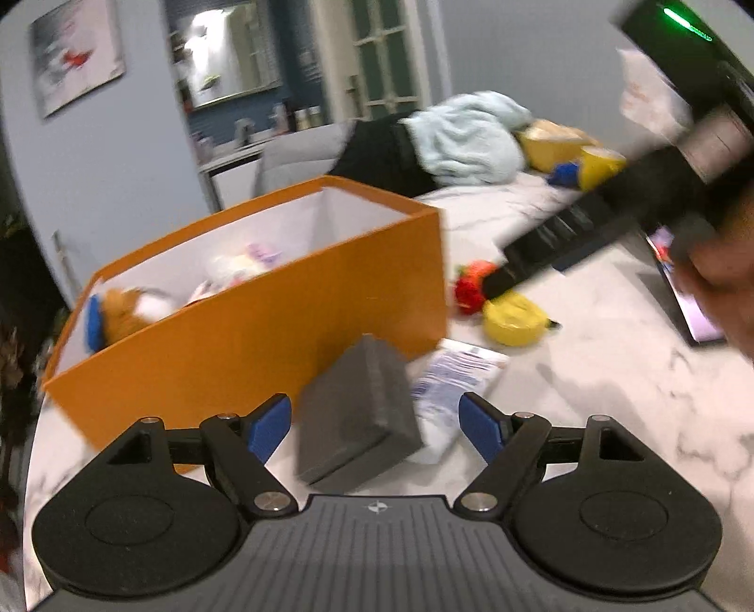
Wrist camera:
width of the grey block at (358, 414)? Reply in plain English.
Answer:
The true width of the grey block at (358, 414) is 3.1 inches.
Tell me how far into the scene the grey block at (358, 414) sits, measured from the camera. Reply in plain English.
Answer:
The grey block at (358, 414) sits 6.6 inches from the camera.
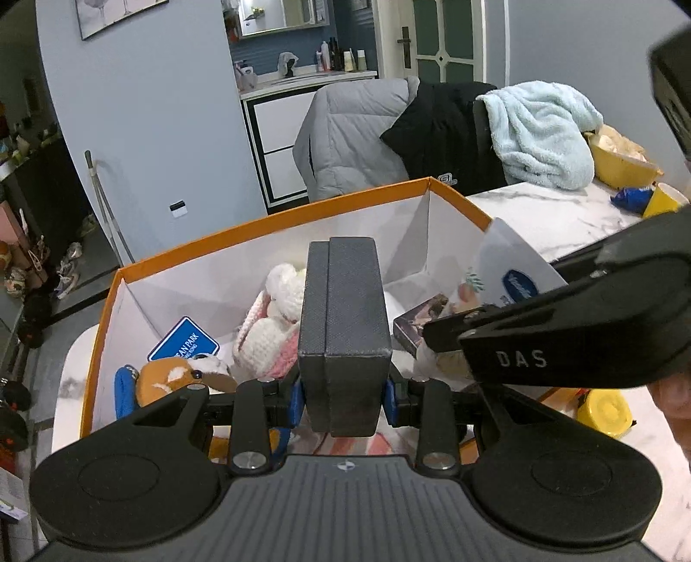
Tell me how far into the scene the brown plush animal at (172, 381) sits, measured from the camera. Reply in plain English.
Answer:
The brown plush animal at (172, 381) sits 5.3 inches from the camera.
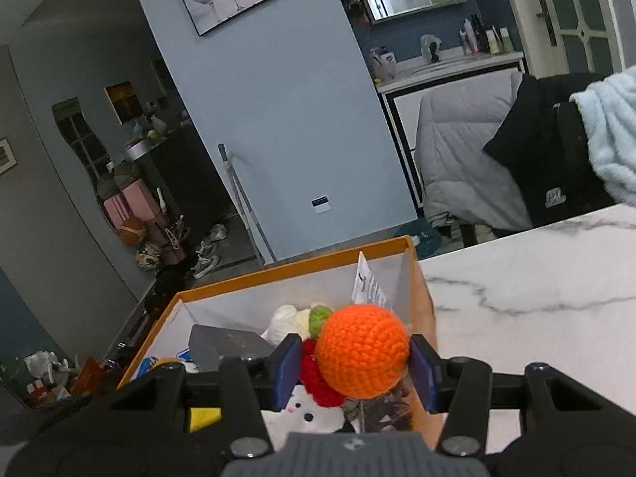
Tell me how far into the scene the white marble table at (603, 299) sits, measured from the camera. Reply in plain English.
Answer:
The white marble table at (603, 299) sits 12.7 inches from the camera.
